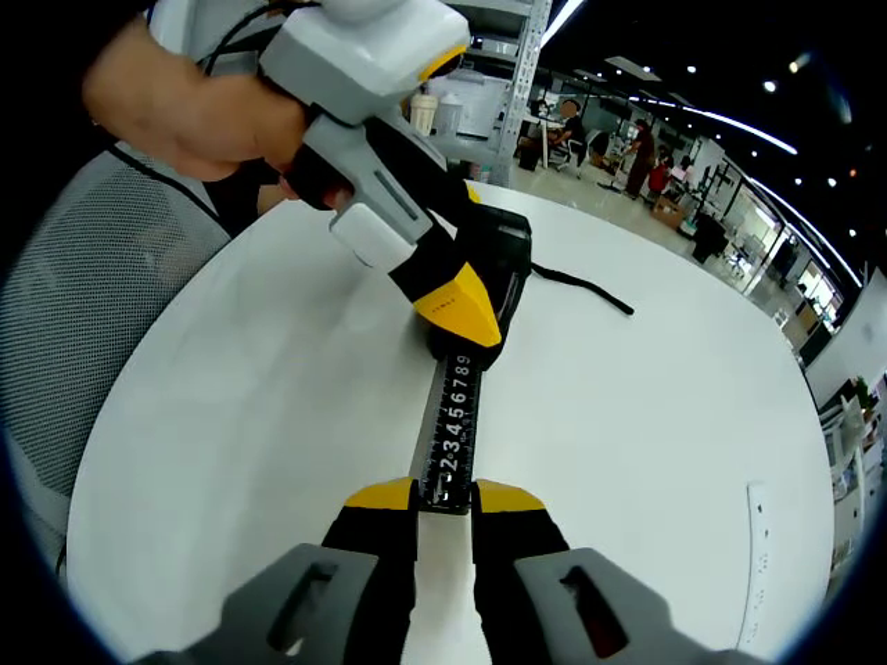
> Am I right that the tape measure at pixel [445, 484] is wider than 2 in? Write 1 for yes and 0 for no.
0
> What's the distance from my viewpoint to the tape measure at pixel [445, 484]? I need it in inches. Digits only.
4.6
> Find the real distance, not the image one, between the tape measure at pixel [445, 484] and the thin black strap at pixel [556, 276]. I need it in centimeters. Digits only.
22.1
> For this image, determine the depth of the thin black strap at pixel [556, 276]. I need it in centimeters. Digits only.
26.5
